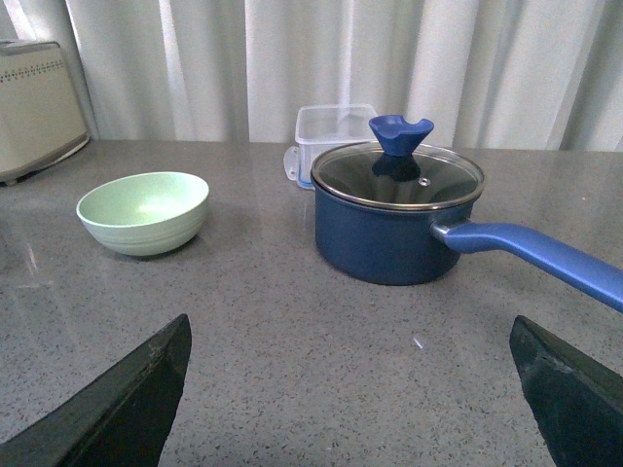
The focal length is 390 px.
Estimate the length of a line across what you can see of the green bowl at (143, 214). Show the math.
Real span: about 12.6 cm
Opposite edges: (77, 214), (205, 214)
Span in pixels = 205 - 77 = 128 px
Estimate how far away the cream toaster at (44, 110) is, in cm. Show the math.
Real span: about 20.8 cm
Opposite edges: (44, 42), (44, 166)
Span in pixels = 166 - 42 = 124 px
Distance from the camera = focal length * real span / span in pixels = 390 * 20.8 / 124 = 65.4 cm
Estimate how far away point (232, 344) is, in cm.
31.0
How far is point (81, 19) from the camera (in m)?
0.663
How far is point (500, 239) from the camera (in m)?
0.282
